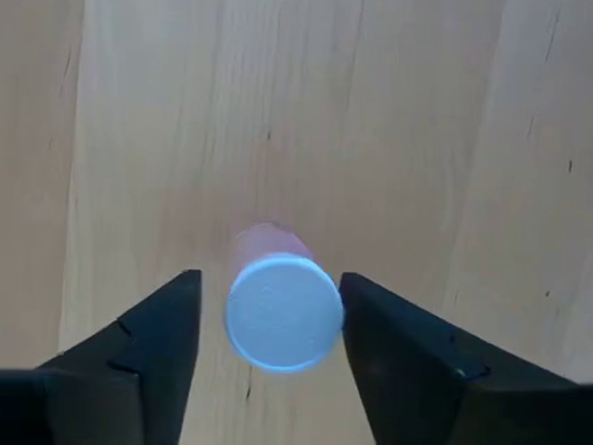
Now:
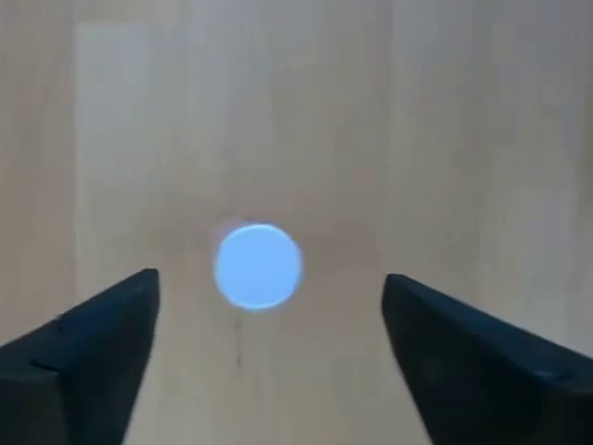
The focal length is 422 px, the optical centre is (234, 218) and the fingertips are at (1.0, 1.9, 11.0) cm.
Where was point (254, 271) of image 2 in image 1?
[275, 320]
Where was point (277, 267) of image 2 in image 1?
[308, 320]
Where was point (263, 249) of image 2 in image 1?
[295, 292]
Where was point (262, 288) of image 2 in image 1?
[283, 346]
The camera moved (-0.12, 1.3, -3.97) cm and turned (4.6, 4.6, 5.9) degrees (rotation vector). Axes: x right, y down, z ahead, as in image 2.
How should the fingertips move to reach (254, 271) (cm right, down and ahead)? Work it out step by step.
In image 1: (275, 320)
Lens distortion: small
Without the rotation = (275, 320) rotated by (-4.6, -4.6, -5.9) degrees = (254, 353)
Parallax in y = 353 - 271 = 82 px
Pixels from centre = 353 - 218 = 135 px
Depth = (focal length × move down - pixels from centre × move ahead) / parallax = (422 × 1.3 - 135 × (-3.97)) / 82 = (548.6 - (-535.95)) / 82 = 1084.55 / 82 = 13.2 cm
Right of the camera = (x - centre x) × depth / focal length = (254 - 234) × 13.2 / 422 = 0.6 cm
Down from the camera = (y - centre y) × depth / focal length = (271 - 218) × 13.2 / 422 = 1.7 cm
Offset = (right, down, depth) - fingertips = (0.6, 1.7, 13.2) - (1.0, 1.9, 11.0) = (-0.4, -0.2, 2.2) cm
Would closing now pinch that exact spot? no
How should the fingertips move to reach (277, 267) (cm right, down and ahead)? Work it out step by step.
In image 1: (308, 320)
Lens distortion: small
Without the rotation = (308, 320) rotated by (-4.6, -4.6, -5.9) degrees = (287, 349)
Parallax in y = 349 - 267 = 82 px
Pixels from centre = 349 - 218 = 131 px
Depth = (focal length × move down - pixels from centre × move ahead) / parallax = (422 × 1.3 - 131 × (-3.97)) / 82 = (548.6 - (-520.07)) / 82 = 1068.67 / 82 = 13.0 cm
Right of the camera = (x - centre x) × depth / focal length = (277 - 234) × 13.0 / 422 = 1.3 cm
Down from the camera = (y - centre y) × depth / focal length = (267 - 218) × 13.0 / 422 = 1.5 cm
Offset = (right, down, depth) - fingertips = (1.3, 1.5, 13.0) - (1.0, 1.9, 11.0) = (0.3, -0.4, 2.0) cm
Would closing now pinch that exact spot? no
